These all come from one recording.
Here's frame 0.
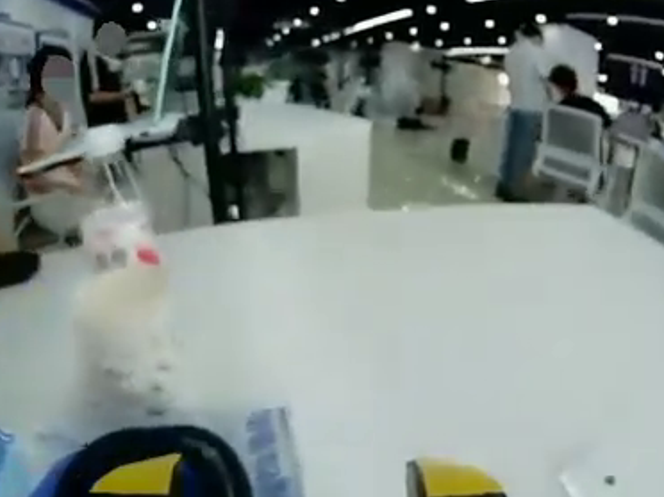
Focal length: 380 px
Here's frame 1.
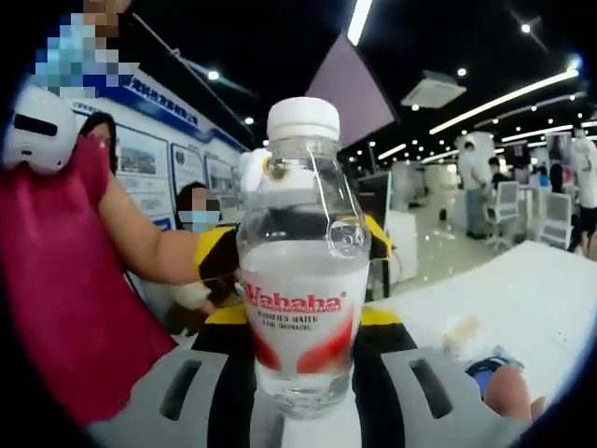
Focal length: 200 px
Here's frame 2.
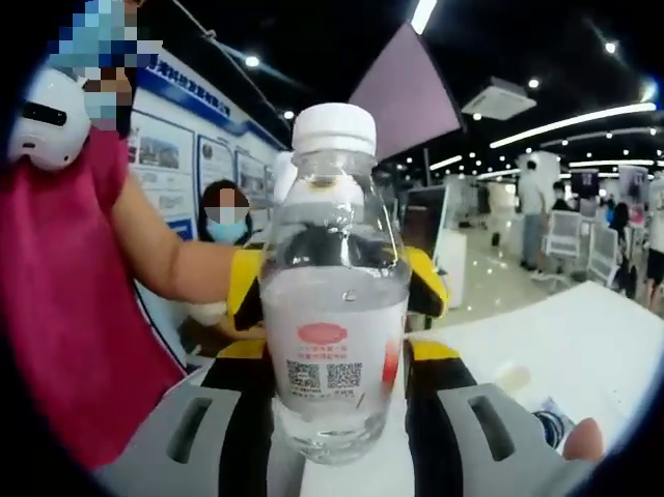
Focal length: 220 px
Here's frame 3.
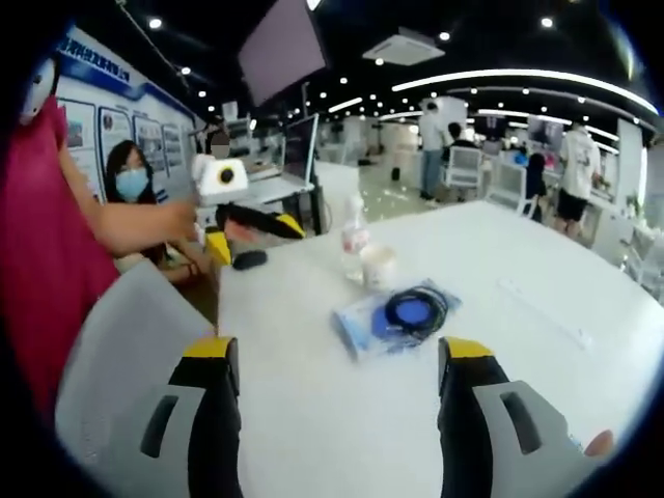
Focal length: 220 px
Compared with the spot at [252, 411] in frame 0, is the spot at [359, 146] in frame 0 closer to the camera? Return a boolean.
False
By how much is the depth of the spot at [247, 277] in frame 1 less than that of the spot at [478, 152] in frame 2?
402.9 cm
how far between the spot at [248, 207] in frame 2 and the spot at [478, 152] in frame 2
532.9 cm
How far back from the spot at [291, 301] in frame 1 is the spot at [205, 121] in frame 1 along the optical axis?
231.1 cm
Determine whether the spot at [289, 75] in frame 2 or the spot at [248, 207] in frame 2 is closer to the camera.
The spot at [248, 207] in frame 2
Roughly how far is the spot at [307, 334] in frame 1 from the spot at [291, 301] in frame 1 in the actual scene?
1.5 cm
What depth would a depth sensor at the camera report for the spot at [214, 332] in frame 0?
29.8 cm
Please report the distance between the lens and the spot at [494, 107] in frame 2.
209.2 cm
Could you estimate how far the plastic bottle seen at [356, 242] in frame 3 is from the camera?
43.1 cm
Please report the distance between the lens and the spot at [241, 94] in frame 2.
222.5 cm
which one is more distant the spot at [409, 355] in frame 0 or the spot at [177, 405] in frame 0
The spot at [409, 355] in frame 0
